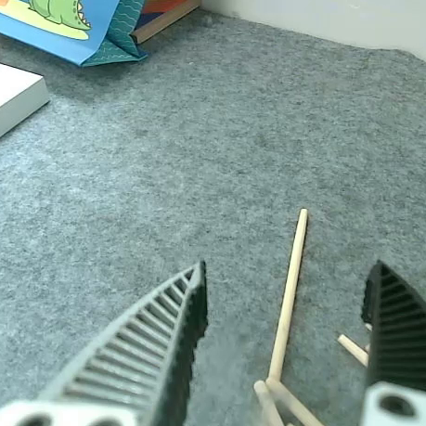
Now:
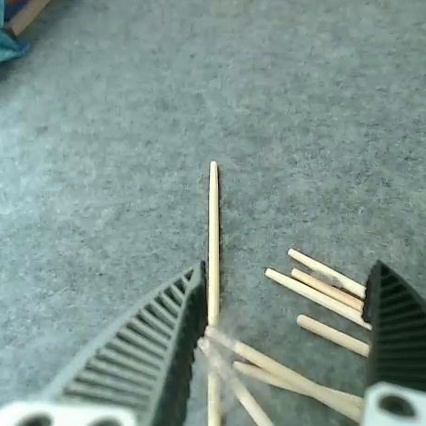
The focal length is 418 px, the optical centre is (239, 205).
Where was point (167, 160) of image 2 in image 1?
[256, 194]
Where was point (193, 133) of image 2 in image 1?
[286, 176]
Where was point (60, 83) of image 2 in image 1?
[168, 96]
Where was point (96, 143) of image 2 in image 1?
[190, 159]
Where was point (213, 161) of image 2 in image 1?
[304, 210]
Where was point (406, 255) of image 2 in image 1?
out of view
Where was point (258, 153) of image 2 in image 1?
[349, 213]
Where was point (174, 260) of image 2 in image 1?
[245, 296]
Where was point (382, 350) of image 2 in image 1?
on the gripper
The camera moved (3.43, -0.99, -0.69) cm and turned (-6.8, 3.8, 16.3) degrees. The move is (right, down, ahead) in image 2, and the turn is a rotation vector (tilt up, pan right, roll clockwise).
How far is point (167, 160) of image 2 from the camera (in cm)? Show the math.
Match in image 1: (256, 194)
Lens distortion: small
With the camera's turn undone = (256, 194) rotated by (6.8, -3.8, -16.3) degrees = (218, 144)
Parallax in x = 218 − 167 = 51 px
Pixels from centre = 218 − 239 = -21 px
Depth = (focal length × move right − pixels from centre × move ahead) ÷ parallax = (418 × 3.43 − (-21) × (-0.69)) ÷ 51 = (1433.74 − 14.49) ÷ 51 = 1419.25 ÷ 51 = 27.8 cm
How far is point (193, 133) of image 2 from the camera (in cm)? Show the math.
Match in image 1: (286, 176)
Lens distortion: small
With the camera's turn undone = (286, 176) rotated by (6.8, -3.8, -16.3) degrees = (242, 118)
Parallax in x = 242 − 193 = 49 px
Pixels from centre = 242 − 239 = 3 px
Depth = (focal length × move right − pixels from centre × move ahead) ÷ parallax = (418 × 3.43 − 3 × (-0.69)) ÷ 49 = (1433.74 − (-2.07)) ÷ 49 = 1435.81 ÷ 49 = 29.3 cm
